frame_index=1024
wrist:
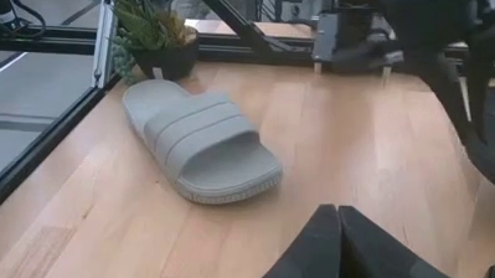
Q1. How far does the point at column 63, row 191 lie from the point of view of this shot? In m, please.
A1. 0.438

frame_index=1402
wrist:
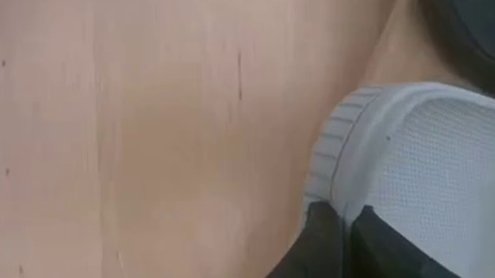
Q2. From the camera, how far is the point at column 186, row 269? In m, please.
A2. 0.209

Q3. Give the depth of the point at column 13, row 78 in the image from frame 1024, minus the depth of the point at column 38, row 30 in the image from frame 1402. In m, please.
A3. 2.480

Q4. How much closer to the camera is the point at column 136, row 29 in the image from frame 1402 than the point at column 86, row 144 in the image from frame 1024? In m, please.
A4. 0.312

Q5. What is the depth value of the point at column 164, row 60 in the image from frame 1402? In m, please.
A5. 0.200

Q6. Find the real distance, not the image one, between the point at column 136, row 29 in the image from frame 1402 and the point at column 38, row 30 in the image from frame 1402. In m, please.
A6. 0.040

